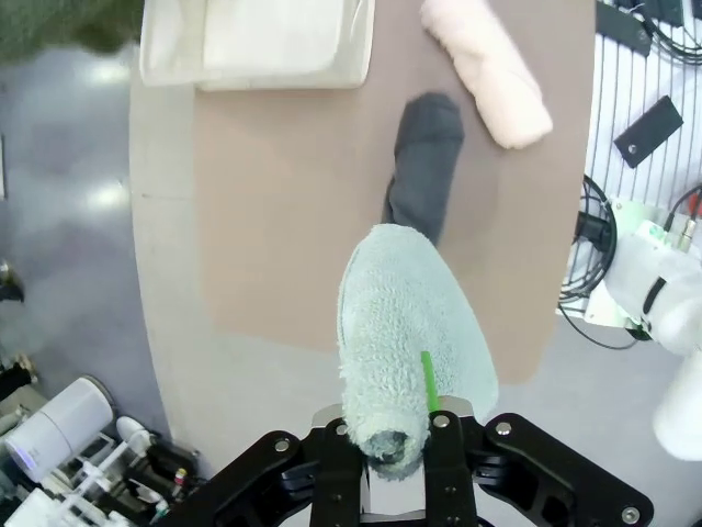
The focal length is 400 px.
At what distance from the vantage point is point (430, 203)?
47.5cm

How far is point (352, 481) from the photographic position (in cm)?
8.7

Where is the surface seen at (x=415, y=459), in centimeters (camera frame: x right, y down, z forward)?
(1.9, 5.4, 10.2)

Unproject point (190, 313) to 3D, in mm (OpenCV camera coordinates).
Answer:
(-787, 229, 1868)

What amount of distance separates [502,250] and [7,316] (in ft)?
12.60

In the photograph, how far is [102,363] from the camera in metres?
2.28

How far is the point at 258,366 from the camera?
1.86 metres

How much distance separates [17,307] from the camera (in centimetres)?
245.7

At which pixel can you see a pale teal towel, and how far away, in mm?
(403, 335), 140 mm

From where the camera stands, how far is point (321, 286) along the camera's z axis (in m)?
0.63

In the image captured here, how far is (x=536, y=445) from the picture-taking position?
9.1cm

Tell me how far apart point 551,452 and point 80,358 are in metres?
3.06

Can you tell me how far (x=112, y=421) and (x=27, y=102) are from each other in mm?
2321

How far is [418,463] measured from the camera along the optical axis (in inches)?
4.05

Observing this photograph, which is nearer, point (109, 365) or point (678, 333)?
point (678, 333)

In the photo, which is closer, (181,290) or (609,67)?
(609,67)

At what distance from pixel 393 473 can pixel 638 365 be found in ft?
5.61

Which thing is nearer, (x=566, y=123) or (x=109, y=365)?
(x=566, y=123)
